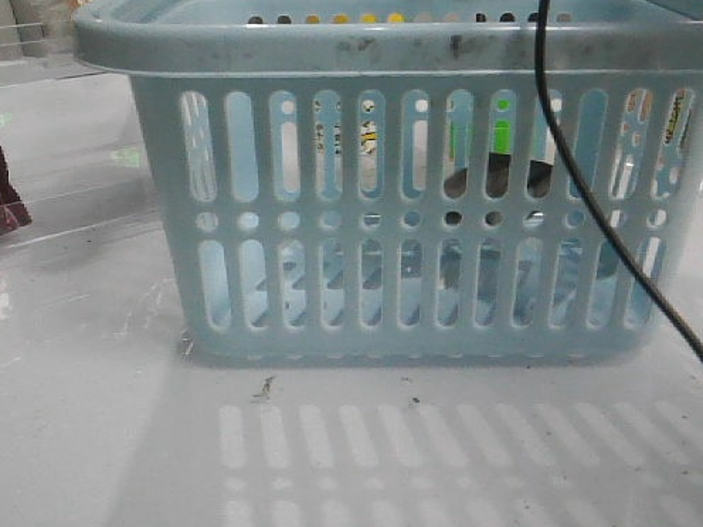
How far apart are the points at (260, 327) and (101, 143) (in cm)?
41.7
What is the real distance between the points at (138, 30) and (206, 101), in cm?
4.1
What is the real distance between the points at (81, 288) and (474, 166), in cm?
27.6
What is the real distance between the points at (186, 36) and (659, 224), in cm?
22.9
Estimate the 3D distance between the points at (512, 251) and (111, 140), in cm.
50.4
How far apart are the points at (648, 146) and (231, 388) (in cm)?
23.3
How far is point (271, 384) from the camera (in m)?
0.359
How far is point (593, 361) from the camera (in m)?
0.373
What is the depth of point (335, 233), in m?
0.328
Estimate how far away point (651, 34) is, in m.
0.269
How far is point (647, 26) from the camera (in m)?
0.269
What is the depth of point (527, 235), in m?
0.327
